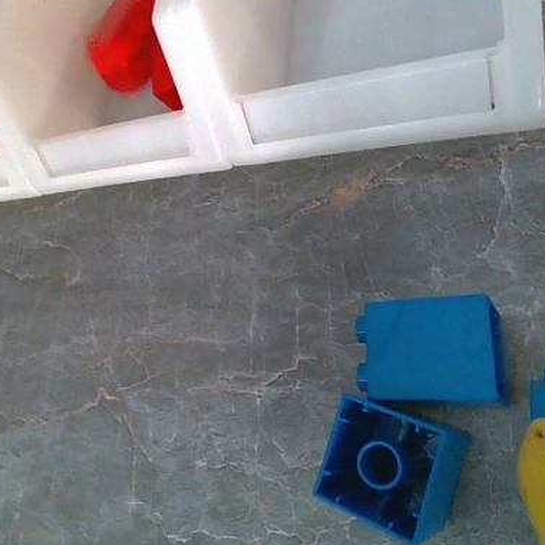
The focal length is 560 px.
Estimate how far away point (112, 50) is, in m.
0.29
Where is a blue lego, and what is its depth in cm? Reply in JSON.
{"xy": [392, 466], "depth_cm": 16.6}
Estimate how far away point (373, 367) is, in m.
0.18
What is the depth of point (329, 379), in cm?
21.8
